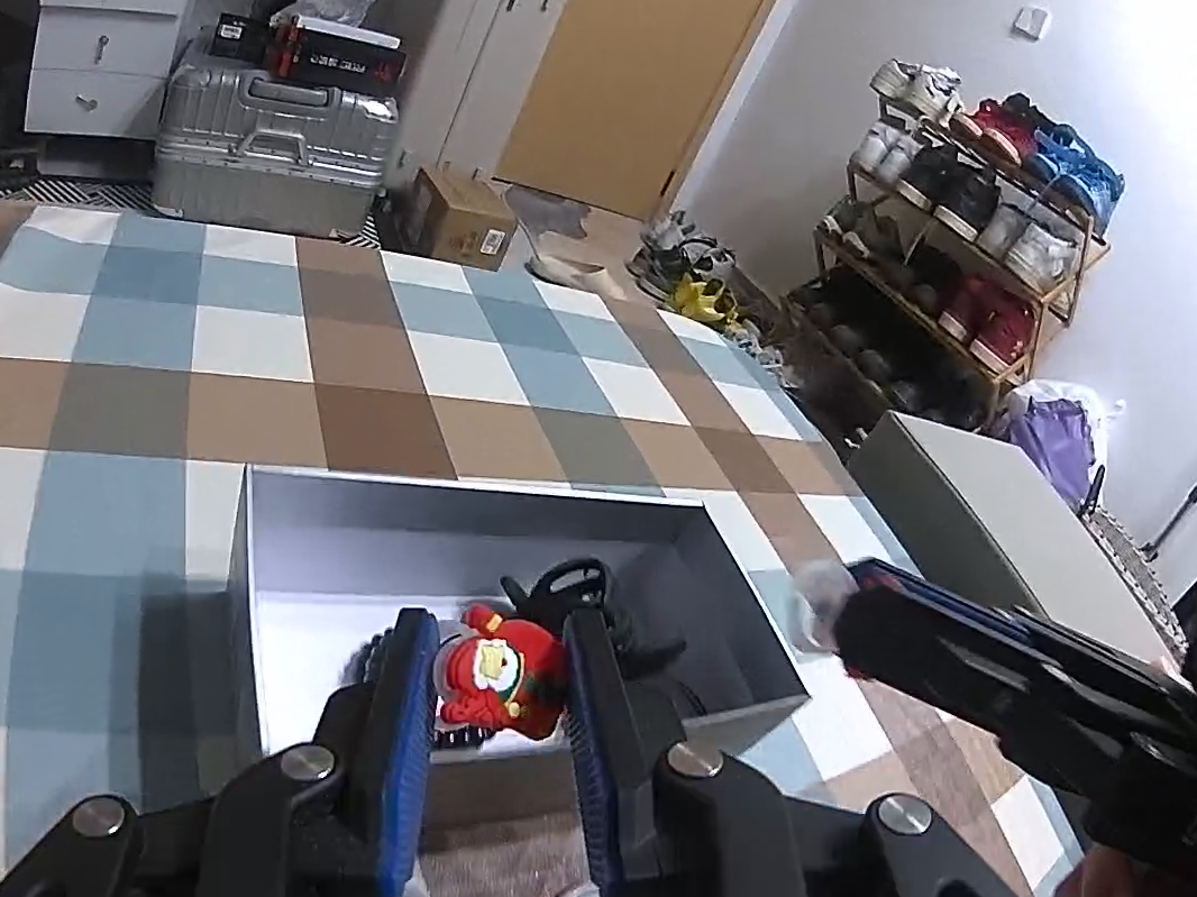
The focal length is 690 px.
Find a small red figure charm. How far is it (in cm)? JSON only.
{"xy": [501, 675], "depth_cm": 10.8}
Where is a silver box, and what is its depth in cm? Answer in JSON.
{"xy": [332, 554], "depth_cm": 23.5}
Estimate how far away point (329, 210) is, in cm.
134.2
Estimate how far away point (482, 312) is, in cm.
47.1
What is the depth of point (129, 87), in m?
1.21
